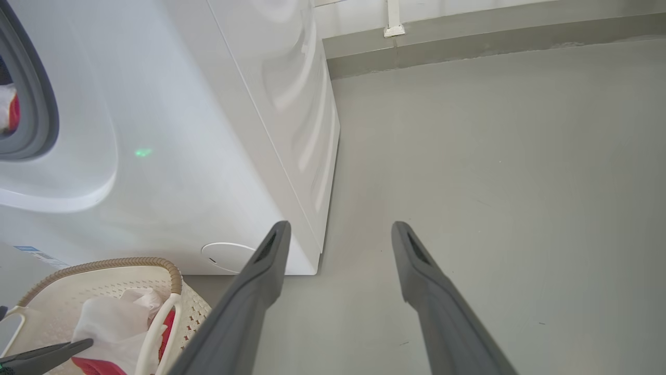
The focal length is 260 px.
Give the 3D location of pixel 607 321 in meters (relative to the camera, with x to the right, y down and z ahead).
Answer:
(0.340, 0.166, 0.294)

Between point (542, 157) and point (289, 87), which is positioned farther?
point (542, 157)

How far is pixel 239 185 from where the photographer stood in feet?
0.821

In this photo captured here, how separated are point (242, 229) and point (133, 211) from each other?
5.38 inches

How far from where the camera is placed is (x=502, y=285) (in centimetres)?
35.1

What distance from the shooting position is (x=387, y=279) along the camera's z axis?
15.48 inches

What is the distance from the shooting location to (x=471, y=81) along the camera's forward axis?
0.715 meters

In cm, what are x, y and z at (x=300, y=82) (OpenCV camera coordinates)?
(-4.6, -15.4, 37.1)

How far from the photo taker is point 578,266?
34.4 centimetres

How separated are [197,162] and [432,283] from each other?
22.6 centimetres

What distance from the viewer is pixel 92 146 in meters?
0.255

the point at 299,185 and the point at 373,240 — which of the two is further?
the point at 373,240

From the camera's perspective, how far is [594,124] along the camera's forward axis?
0.511 m

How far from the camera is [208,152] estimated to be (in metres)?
0.221

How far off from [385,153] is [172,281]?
47.4 centimetres

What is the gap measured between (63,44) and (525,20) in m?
1.077

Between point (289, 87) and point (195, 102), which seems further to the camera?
point (289, 87)

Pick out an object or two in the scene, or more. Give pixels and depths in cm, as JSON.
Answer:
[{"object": "washing machine", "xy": [182, 129], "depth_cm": 20.4}, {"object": "basket", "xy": [105, 265], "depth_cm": 36.1}, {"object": "clothes", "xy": [110, 323], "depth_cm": 32.8}]
